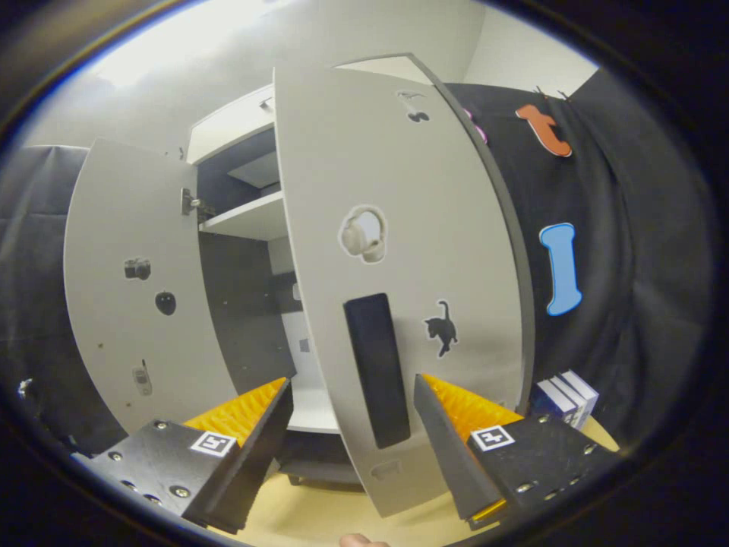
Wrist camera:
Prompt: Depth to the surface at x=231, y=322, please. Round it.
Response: 47 centimeters.

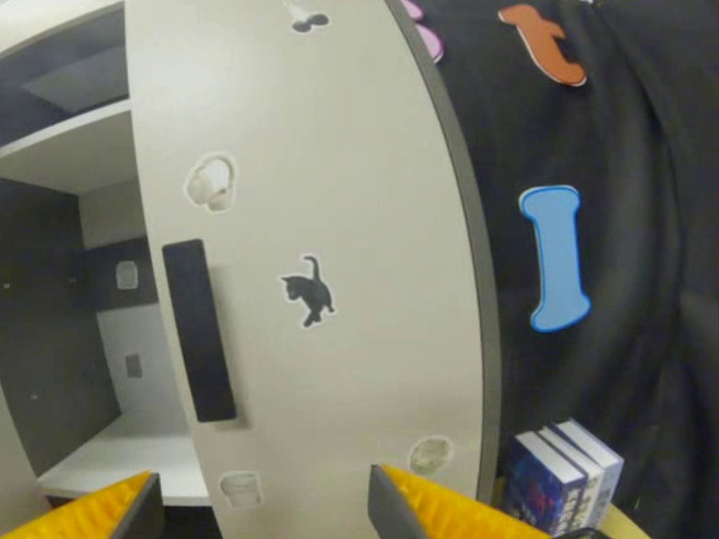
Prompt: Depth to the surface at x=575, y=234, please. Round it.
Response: 70 centimeters.

